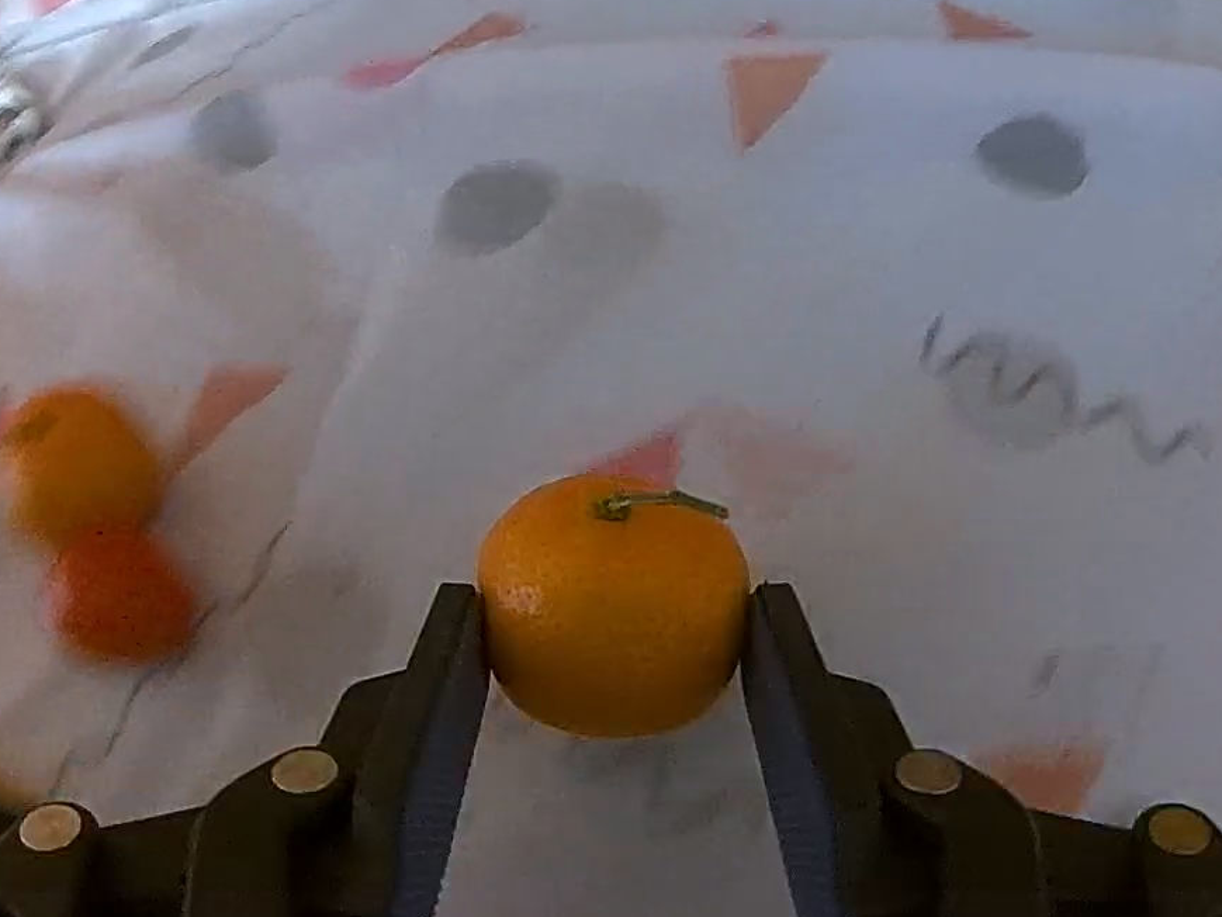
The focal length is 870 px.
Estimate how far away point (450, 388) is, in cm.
18.6
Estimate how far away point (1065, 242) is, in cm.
18.6
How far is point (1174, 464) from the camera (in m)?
0.148
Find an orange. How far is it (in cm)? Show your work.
Location: (612, 590)
Endpoints: (484, 606), (744, 606)
Apparent size = 744 - 484 = 260 px
True size ≈ 3.5 cm
Distance from the camera = focal length · true size / apparent size = 870 · 3.5 / 260 = 11.7 cm
